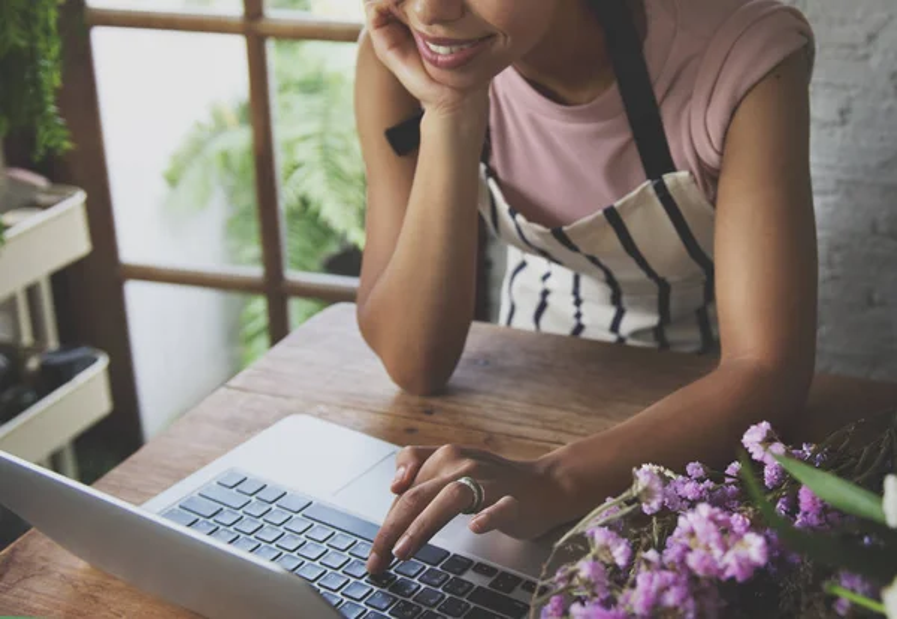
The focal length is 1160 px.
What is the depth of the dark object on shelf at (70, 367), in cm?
191.1
